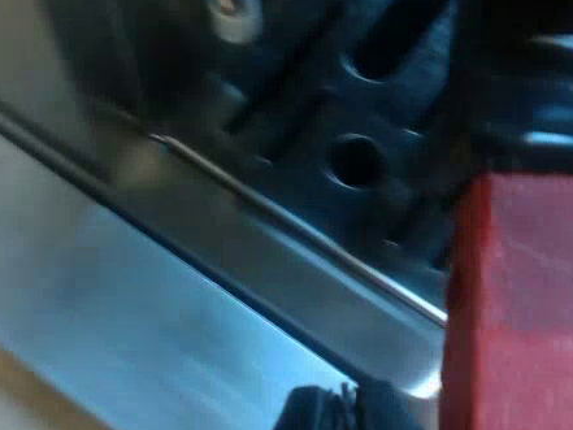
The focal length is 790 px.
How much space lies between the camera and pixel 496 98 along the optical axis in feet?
0.361

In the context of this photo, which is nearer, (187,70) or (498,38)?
(498,38)

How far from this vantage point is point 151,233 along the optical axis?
0.794 ft

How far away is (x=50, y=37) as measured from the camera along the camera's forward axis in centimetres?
20.2

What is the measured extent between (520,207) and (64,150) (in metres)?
0.178

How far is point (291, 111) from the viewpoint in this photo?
25.8 centimetres

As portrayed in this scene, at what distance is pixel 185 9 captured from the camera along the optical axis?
0.766 ft

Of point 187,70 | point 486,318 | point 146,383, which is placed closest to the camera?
point 486,318

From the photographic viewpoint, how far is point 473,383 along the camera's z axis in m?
0.099

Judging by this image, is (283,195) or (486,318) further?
(283,195)

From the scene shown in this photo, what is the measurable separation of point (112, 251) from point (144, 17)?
0.068m

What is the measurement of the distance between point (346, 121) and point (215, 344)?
0.084m

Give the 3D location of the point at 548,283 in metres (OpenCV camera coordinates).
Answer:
(0.035, 0.009, 0.104)

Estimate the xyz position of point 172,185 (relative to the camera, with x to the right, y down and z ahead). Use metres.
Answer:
(-0.035, -0.009, 0.248)

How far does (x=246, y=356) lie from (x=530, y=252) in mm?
133

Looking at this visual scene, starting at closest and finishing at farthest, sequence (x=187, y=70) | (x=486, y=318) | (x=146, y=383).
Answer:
(x=486, y=318), (x=146, y=383), (x=187, y=70)

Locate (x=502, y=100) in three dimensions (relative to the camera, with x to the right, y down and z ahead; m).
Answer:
(0.030, -0.016, 0.110)

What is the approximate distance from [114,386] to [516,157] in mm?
148

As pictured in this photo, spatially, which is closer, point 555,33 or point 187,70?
point 555,33

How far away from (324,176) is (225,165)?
0.031 meters

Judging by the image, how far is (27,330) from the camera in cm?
22.5

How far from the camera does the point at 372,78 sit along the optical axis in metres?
0.264

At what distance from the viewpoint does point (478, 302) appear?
0.339 feet
